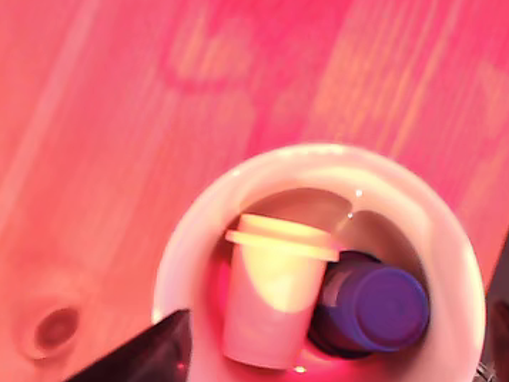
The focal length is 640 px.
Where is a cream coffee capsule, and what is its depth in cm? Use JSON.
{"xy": [268, 290], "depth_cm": 17.6}
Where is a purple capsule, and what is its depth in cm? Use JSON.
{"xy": [372, 311], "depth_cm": 17.7}
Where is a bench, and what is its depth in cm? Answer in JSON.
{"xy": [67, 50], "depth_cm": 23.9}
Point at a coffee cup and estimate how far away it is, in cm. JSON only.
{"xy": [458, 265], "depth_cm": 16.5}
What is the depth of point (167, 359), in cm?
11.2
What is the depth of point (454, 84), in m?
0.247
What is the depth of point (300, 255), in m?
0.175
